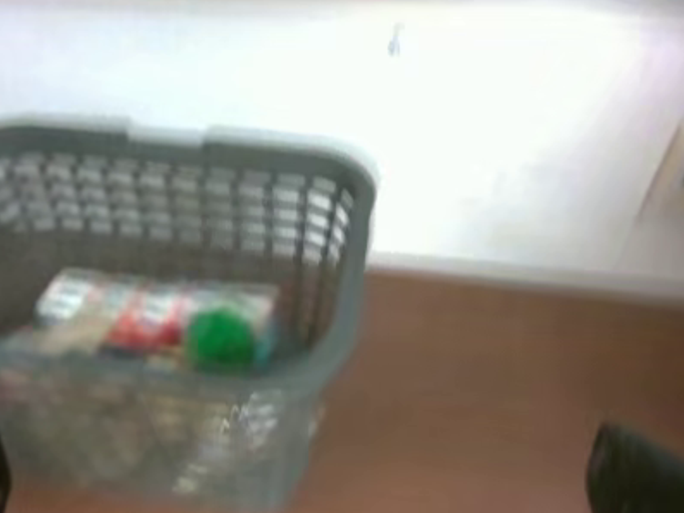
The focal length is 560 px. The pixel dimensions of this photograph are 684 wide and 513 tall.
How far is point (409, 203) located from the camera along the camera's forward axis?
786 millimetres

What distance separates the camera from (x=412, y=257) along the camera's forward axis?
2.772ft

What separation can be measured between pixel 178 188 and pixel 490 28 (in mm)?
387

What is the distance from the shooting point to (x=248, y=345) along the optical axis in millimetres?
567

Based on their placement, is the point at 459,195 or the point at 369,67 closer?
the point at 369,67

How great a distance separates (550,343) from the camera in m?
0.756

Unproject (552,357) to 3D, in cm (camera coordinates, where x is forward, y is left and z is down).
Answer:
(73.8, -26.8, 12.9)

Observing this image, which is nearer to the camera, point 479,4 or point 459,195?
point 479,4

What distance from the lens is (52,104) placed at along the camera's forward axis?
73.4 centimetres

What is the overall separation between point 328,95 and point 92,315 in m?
0.385

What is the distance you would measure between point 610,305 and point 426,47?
455 millimetres

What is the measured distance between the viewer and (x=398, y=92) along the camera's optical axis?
68.3 centimetres

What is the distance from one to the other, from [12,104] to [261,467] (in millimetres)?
617

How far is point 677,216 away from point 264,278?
1.803ft

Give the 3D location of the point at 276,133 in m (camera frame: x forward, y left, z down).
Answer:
(0.732, 0.087, -0.163)

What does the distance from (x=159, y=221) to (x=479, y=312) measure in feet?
1.471

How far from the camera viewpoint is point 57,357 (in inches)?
13.61

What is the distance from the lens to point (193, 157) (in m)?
0.563

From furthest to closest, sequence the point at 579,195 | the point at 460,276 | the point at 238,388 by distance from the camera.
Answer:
the point at 460,276, the point at 579,195, the point at 238,388

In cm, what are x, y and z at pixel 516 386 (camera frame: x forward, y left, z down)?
(70.0, -21.1, 15.9)

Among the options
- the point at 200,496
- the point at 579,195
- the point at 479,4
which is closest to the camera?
the point at 200,496

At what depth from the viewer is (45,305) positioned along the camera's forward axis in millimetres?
621

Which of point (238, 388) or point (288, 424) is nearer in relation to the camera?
point (238, 388)
